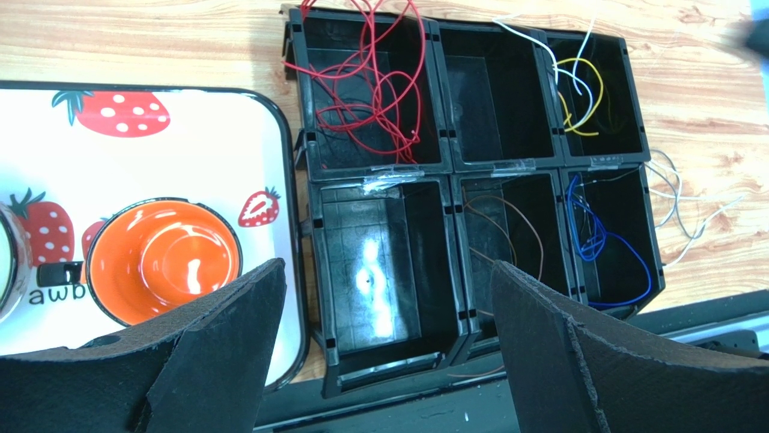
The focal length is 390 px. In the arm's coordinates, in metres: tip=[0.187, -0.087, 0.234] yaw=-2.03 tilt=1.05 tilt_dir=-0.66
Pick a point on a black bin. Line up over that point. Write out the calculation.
Black bin: at (445, 167)
Going straight down, the gripper lands at: (322, 271)
Error right in the image ≈ 0.099 m
Error up in the image ≈ 0.087 m
Image right, in the arm's axes = (cos(yaw), sin(yaw)) = (cos(-2.03), sin(-2.03)) = (-0.443, -0.896)
Image up, in the arm's axes = (-sin(yaw), cos(yaw)) = (0.896, -0.443)
Move = error right × image right + error up × image up = 0.099 × (-0.443, -0.896) + 0.087 × (0.896, -0.443) = (0.034, -0.127) m
New position = tip + move = (0.187, -0.087) + (0.034, -0.127) = (0.221, -0.214) m
Distance to move = √(0.034² + (-0.127)²) = 0.131 m
Lined up before moving (within 0.02 m)? 0.131 ≥ 0.02, so no
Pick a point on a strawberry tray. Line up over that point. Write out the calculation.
Strawberry tray: at (181, 117)
Going straight down, the gripper lands at: (322, 271)
Error right in the image ≈ -0.117 m
Error up in the image ≈ 0.132 m
Image right, in the arm's axes = (cos(yaw), sin(yaw)) = (cos(-2.03), sin(-2.03)) = (-0.443, -0.896)
Image up, in the arm's axes = (-sin(yaw), cos(yaw)) = (0.896, -0.443)
Move = error right × image right + error up × image up = -0.117 × (-0.443, -0.896) + 0.132 × (0.896, -0.443) = (0.170, 0.046) m
New position = tip + move = (0.187, -0.087) + (0.170, 0.046) = (0.357, -0.041) m
Distance to move = √(0.170² + 0.046²) = 0.176 m
Lined up before moving (within 0.02 m)? 0.176 ≥ 0.02, so no
